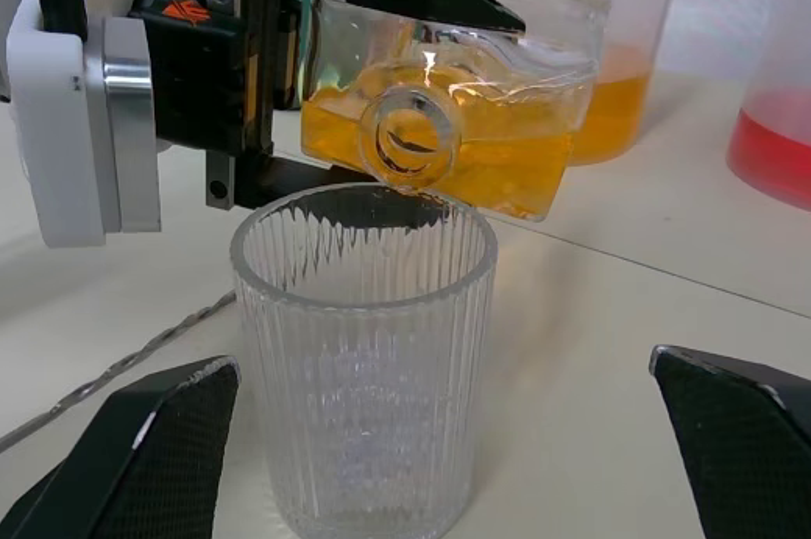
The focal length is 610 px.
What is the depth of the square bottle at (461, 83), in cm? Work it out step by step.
Actual span ≈ 8.5 cm
Edges: (314, 46), (584, 114)
Apparent span = sqrt((584 - 314)^2 + (114 - 46)^2) = 278 px
Distance = focal length * actual span / apparent span = 610 * 8.5 / 278 = 18.7 cm
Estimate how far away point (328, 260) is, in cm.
18.7
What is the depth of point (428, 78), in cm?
17.4
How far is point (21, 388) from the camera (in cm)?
24.2
